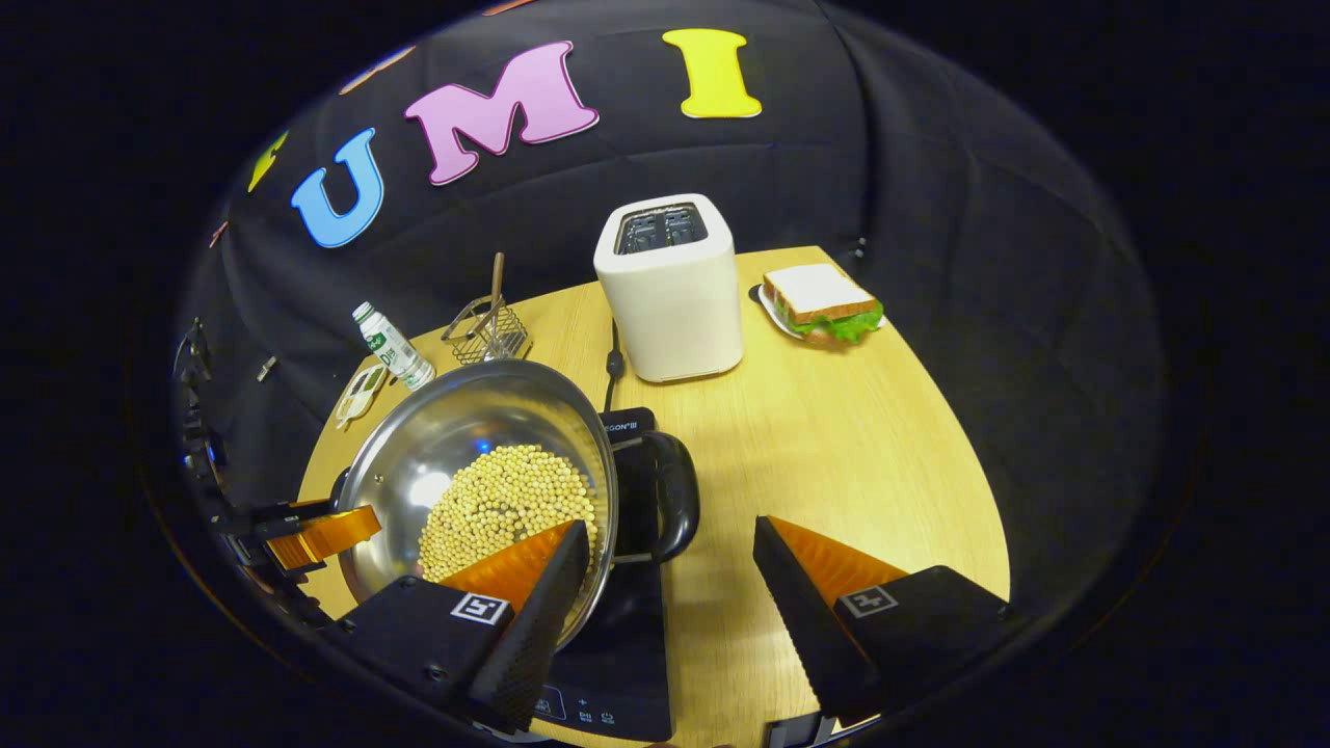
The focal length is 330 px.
How much is the width of the white toaster?
A. 12 cm B. 1 cm C. 3 cm D. 6 cm
-> A
Depth reading at the small white bottle?
A. 46 cm B. 69 cm
-> A
